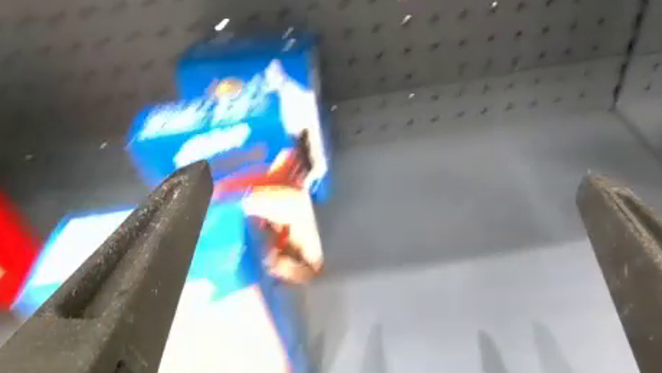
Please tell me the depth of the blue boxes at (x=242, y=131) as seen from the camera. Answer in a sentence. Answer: That's 26.5 cm.
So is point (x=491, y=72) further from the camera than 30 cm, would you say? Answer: yep
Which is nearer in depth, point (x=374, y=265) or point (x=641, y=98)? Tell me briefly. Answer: Point (x=374, y=265), it seems.
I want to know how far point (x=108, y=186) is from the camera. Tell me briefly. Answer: 48.2 cm from the camera.
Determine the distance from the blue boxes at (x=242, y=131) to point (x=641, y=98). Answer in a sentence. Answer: It's about 41.1 cm.
